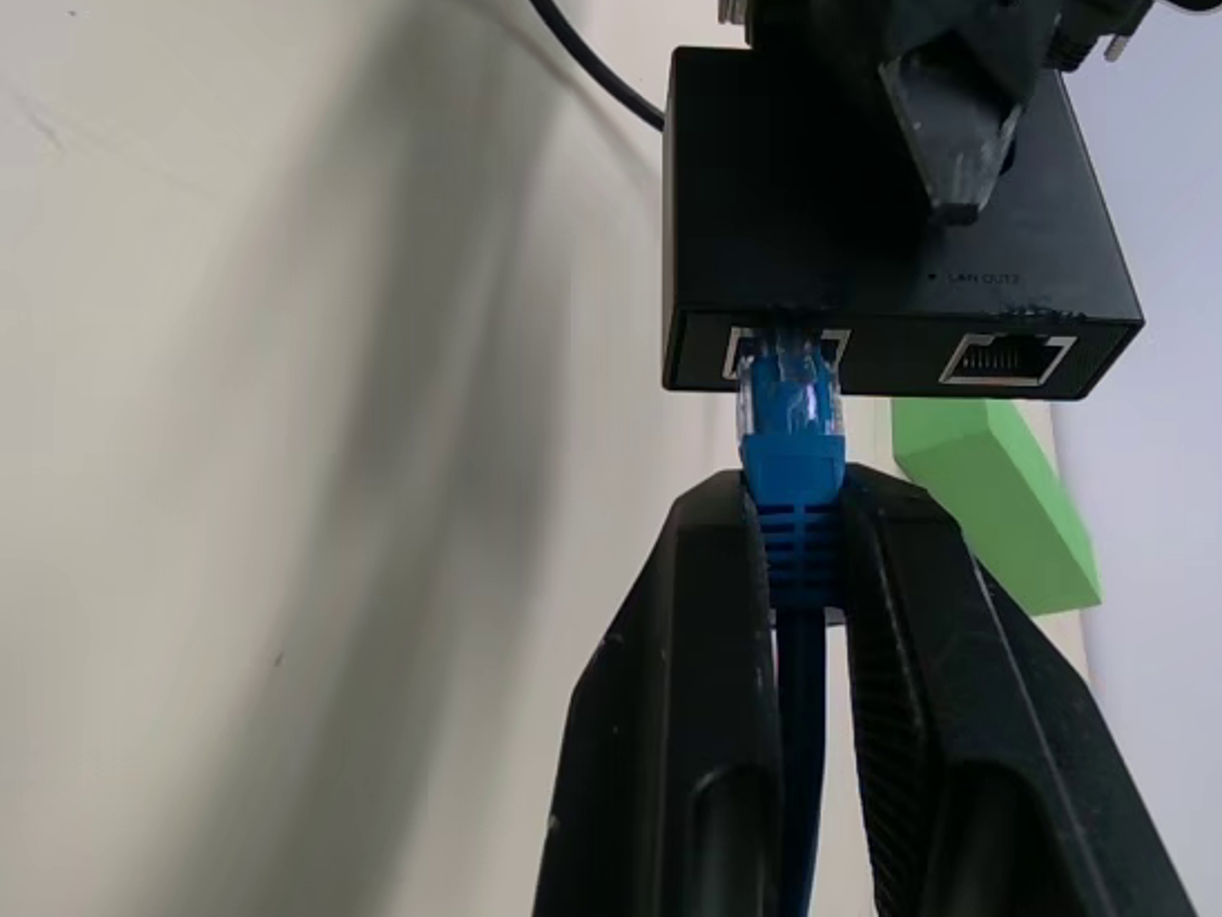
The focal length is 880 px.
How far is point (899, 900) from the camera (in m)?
0.065
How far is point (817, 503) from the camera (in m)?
0.091
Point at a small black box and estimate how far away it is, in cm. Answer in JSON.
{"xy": [790, 221], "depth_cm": 10.2}
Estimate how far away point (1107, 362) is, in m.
0.109
